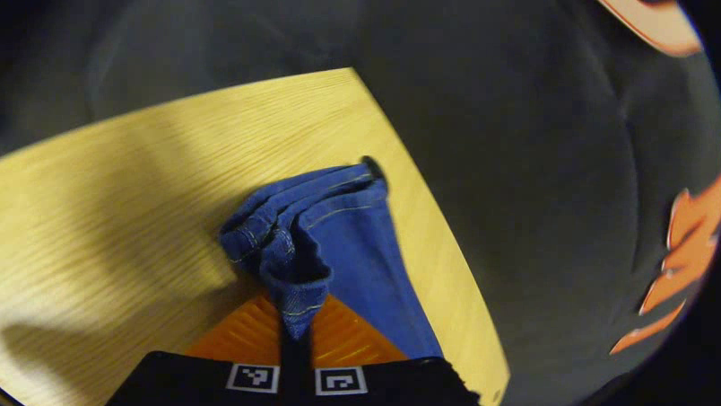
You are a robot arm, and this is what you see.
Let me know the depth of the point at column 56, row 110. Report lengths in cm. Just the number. 18.9
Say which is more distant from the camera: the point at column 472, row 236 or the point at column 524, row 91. point at column 472, row 236
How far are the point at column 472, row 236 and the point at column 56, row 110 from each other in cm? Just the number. 65.9
